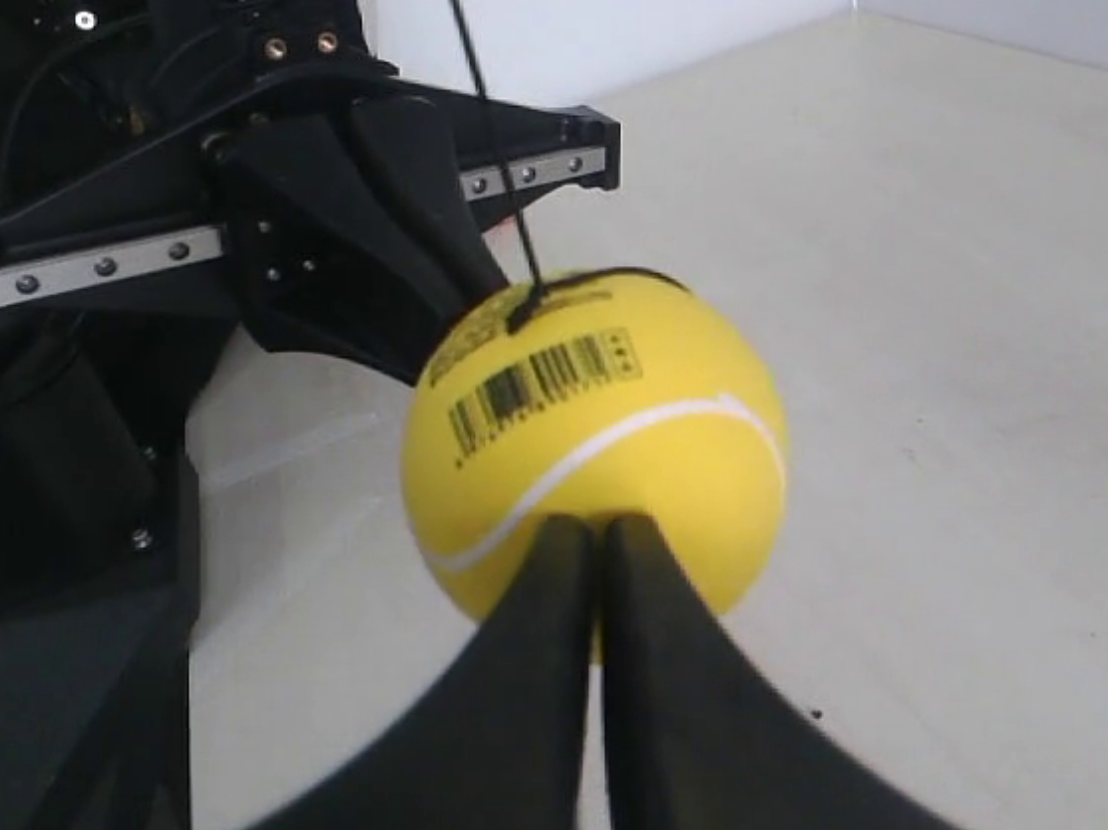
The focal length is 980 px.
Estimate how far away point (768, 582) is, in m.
0.37
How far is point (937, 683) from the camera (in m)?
0.32
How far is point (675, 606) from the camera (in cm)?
9.2
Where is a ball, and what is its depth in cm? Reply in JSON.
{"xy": [595, 438], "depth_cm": 11.5}
